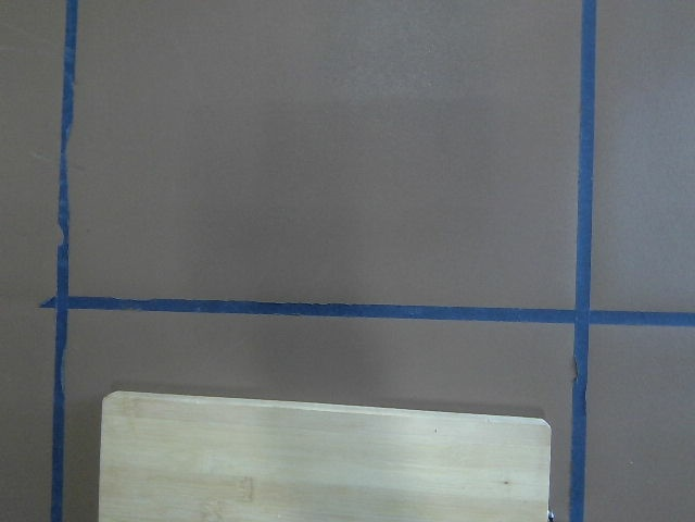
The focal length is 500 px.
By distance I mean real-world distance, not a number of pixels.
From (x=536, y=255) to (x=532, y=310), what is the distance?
0.136ft

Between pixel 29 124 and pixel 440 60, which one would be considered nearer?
pixel 440 60

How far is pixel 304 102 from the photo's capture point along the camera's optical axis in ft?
1.28

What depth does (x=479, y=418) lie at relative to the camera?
1.199ft

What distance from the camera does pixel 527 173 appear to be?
37.5 cm

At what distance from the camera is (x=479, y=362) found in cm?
37.7

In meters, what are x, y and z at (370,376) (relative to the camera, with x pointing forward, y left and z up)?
(0.383, -0.017, -0.090)

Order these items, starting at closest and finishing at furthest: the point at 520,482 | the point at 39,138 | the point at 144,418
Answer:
the point at 520,482
the point at 144,418
the point at 39,138

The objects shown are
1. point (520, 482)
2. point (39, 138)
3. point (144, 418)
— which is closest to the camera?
point (520, 482)

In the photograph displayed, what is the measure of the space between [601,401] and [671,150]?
0.19 m

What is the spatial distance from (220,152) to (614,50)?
0.31 meters

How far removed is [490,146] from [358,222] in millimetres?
114

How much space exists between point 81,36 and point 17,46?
5.6 cm

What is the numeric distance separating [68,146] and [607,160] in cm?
42.0

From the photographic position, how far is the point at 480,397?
37.6 cm

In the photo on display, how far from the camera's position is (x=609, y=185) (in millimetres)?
370

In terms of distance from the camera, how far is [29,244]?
409 millimetres

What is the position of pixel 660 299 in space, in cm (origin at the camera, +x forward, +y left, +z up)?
(36.6, -22.8, -2.9)

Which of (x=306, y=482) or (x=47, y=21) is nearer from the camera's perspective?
(x=306, y=482)

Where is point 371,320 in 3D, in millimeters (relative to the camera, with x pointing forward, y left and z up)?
(384, -18, -47)

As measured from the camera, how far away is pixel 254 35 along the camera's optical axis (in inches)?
15.56

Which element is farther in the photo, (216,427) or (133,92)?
(133,92)

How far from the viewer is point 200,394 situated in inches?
15.52
